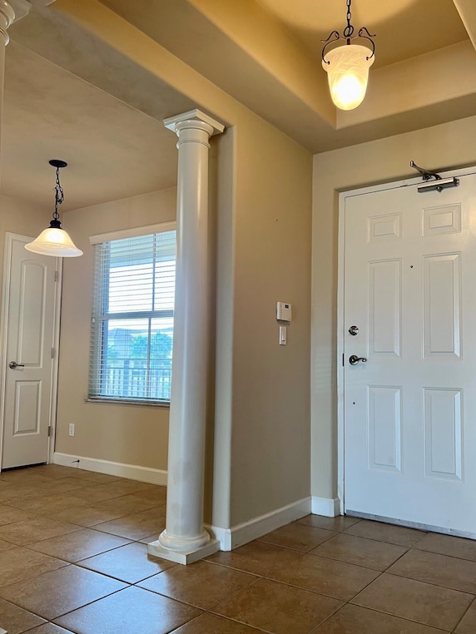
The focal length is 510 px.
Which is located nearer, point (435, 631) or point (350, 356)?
point (435, 631)

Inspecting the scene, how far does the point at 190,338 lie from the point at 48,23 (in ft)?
4.77

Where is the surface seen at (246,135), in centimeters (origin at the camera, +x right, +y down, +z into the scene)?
(5, -101, 284)

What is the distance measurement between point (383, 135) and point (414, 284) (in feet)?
3.10

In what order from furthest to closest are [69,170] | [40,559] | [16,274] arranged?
[16,274], [69,170], [40,559]

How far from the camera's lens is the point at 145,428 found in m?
4.18

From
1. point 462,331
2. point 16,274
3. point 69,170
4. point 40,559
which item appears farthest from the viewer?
point 16,274

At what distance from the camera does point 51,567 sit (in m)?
2.34

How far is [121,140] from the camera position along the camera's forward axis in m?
3.39

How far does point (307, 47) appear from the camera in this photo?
276cm

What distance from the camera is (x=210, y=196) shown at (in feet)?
9.26

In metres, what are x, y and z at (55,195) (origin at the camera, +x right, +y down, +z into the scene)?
(-1.62, -1.08, 4.53)

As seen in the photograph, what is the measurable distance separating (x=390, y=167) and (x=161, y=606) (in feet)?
8.79

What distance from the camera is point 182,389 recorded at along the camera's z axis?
101 inches

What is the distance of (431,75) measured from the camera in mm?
2743

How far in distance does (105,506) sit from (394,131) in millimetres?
3037

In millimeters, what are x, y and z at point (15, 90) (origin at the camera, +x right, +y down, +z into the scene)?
(-1211, -1234, 2795)

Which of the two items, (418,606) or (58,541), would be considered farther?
(58,541)

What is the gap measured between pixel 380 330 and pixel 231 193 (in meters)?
1.27

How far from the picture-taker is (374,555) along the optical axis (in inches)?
99.2

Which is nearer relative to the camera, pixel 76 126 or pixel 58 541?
pixel 58 541

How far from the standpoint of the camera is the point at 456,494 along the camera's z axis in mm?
2805

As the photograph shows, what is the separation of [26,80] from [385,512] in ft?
10.4
